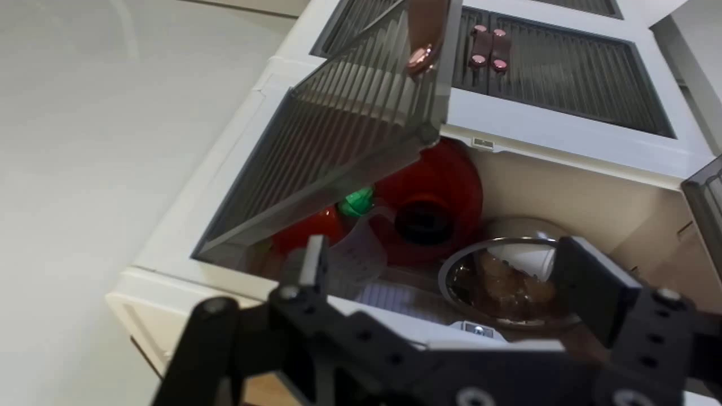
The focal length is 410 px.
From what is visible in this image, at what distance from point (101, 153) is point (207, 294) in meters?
0.68

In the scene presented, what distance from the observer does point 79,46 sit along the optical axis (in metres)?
0.99

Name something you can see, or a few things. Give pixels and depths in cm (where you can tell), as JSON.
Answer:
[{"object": "door panel", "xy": [350, 130]}, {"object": "shiny metal bowl", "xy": [508, 240], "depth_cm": 46.7}, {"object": "translucent scoop", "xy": [361, 254], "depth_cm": 52.7}]

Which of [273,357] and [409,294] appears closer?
[273,357]

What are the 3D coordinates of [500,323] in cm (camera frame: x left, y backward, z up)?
(-18.4, -55.1, -15.9)

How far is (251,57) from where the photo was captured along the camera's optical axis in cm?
102.7

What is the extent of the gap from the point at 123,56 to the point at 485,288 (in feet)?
3.18

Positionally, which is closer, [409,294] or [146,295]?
[146,295]

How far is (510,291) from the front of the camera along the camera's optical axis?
53.0 centimetres

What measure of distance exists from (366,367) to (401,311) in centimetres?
52.2

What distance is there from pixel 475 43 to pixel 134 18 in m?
0.98

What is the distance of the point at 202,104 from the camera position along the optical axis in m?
0.91

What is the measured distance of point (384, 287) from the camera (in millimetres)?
602

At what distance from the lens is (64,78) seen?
0.92 m

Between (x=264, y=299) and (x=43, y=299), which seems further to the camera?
(x=43, y=299)

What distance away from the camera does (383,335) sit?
92 millimetres

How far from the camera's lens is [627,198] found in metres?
0.46

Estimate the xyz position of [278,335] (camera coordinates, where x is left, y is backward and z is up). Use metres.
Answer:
(0.023, -0.111, -0.035)
